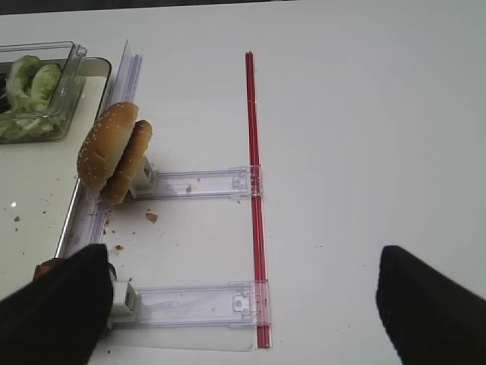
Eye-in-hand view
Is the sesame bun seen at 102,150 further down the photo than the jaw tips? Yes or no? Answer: no
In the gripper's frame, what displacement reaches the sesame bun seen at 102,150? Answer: left 12.1cm, down 2.6cm and forward 20.4cm
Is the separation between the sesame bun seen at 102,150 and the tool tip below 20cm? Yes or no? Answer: no
